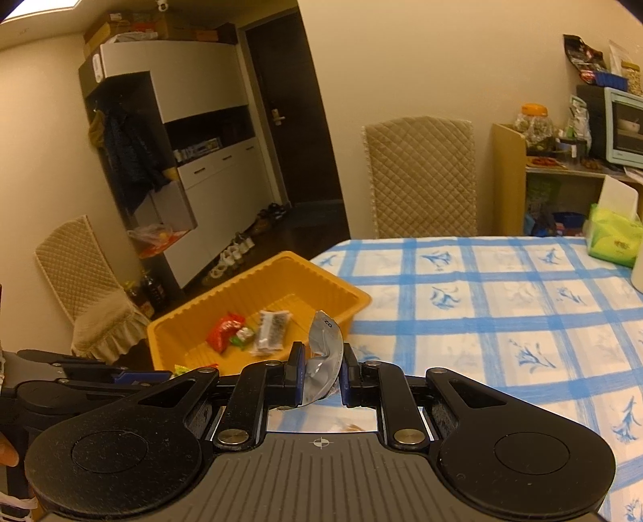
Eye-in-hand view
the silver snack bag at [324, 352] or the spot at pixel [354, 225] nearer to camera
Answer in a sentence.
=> That's the silver snack bag at [324, 352].
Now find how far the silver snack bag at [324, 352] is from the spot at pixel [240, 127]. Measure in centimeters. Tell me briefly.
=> Close to 313.1 cm.
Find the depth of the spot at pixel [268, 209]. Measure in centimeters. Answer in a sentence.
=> The spot at pixel [268, 209] sits about 303.6 cm away.
